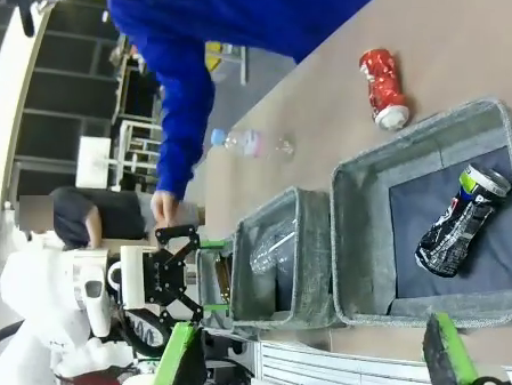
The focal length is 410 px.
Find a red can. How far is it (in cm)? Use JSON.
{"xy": [376, 63], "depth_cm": 58.3}
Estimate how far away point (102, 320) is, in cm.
49.8
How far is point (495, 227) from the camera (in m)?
0.435
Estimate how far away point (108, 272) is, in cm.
48.9
